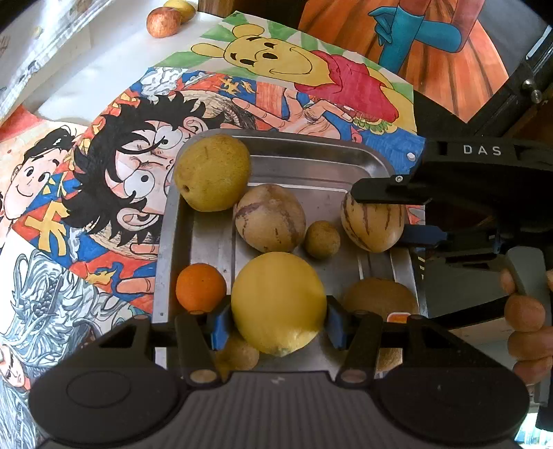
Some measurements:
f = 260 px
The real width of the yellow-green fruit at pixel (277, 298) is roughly 0.048 metres.
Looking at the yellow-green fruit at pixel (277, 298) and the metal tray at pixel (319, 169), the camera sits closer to the yellow-green fruit.
